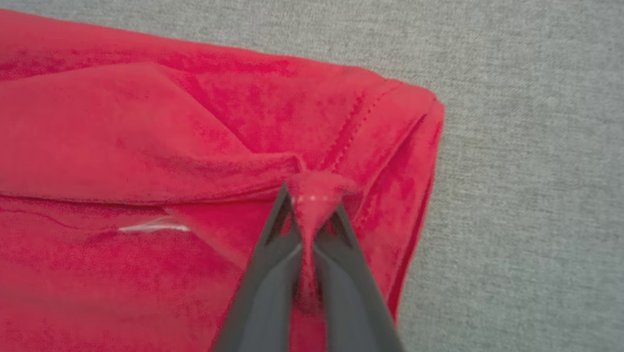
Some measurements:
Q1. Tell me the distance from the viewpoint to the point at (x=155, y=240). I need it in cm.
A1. 13.5 centimetres.

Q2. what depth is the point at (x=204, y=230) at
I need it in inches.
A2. 5.1 inches.

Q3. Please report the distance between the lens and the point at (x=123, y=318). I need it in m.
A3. 0.133 metres.

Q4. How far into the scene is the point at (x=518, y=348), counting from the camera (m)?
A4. 0.124 metres.

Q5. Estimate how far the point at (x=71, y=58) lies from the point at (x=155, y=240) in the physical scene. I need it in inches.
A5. 3.5 inches.

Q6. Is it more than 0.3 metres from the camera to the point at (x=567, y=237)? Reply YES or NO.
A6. NO.

